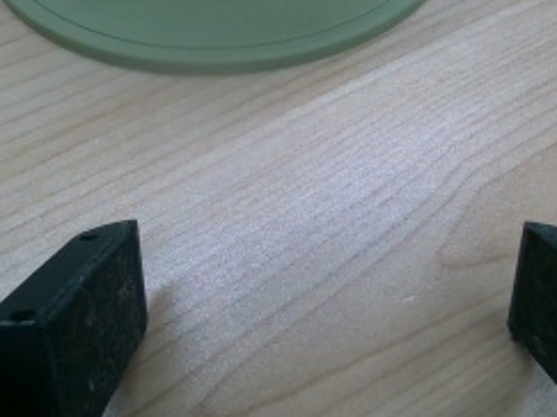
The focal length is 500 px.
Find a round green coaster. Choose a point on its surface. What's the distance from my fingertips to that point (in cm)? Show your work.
Where the fingertips would meet: at (325, 253), depth ≈ 11.2 cm
Round green coaster: at (189, 12), depth ≈ 14.0 cm
Forward = object depth − fingertip depth = 14.0 − 11.2 = 2.8 cm
Right of the fingertips ≈ -3.6 cm
Down from the fingertips ≈ -6.7 cm
Total distance = √(forward² + right² + down²) = √(2.8² + (-3.6)² + (-6.7)²) = 8.1 cm
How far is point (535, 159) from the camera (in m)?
0.122
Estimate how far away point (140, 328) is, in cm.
9.8
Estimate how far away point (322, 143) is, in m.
0.124
